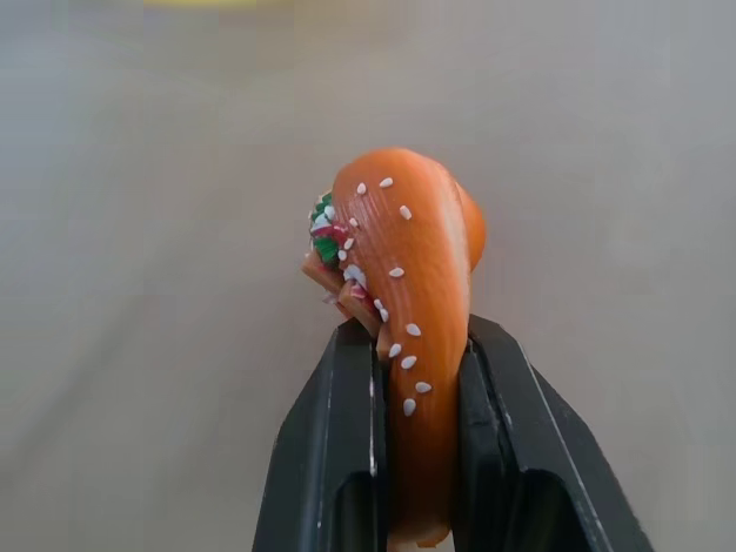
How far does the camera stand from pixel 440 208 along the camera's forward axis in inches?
3.06

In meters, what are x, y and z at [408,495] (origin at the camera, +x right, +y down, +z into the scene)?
(0.006, 0.032, 0.067)

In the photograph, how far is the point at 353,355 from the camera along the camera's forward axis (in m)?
0.073

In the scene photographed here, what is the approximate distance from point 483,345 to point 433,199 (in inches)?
1.01

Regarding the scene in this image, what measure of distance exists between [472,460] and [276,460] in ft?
0.081

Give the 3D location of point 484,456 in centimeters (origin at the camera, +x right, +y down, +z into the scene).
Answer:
(1.5, 2.3, 5.8)

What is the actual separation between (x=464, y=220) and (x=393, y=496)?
4.7cm

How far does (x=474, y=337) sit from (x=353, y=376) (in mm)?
23

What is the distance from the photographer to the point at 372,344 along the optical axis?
76mm

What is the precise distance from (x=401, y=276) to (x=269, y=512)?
0.038 metres

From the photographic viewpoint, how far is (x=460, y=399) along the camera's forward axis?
0.067 m

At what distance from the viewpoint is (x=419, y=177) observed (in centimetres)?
8.0

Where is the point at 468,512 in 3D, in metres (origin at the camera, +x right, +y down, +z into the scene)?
(0.013, 0.031, 0.060)

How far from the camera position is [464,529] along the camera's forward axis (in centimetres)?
6.3

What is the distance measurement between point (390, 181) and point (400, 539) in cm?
5.7

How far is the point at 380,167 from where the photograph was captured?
3.24 inches

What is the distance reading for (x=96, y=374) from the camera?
0.118 m

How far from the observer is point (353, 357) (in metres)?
0.072
